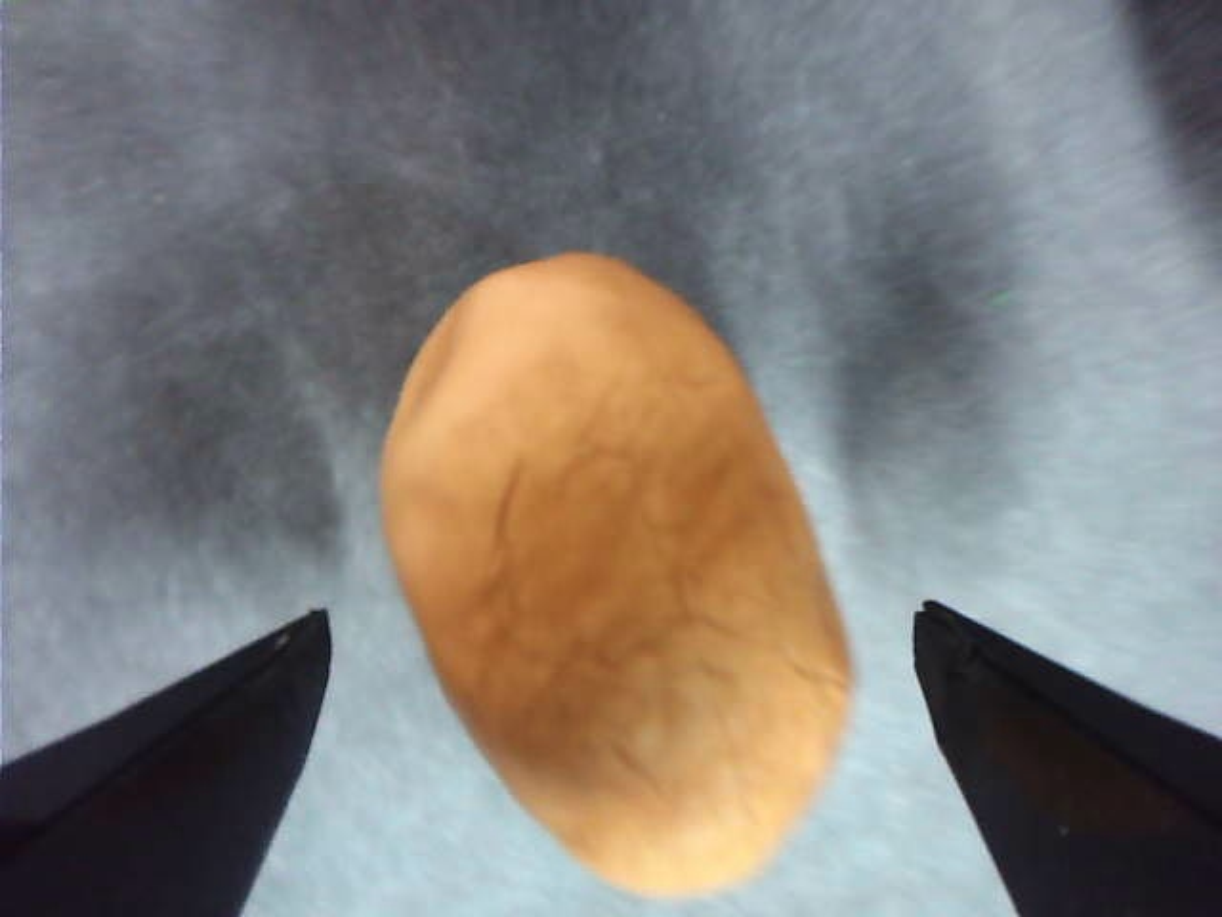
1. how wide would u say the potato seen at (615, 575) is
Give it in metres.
0.06 metres
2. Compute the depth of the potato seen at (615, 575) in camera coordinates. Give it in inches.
4 inches
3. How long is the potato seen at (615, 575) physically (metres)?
0.09 metres
